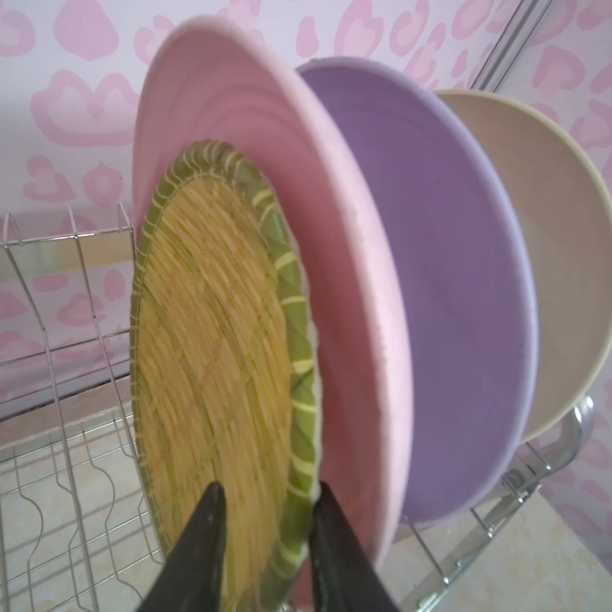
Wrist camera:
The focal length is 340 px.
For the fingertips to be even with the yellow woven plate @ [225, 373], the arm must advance 4.5 cm.
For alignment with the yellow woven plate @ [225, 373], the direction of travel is left.
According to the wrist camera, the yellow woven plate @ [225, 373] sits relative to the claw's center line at 0.6 cm up.
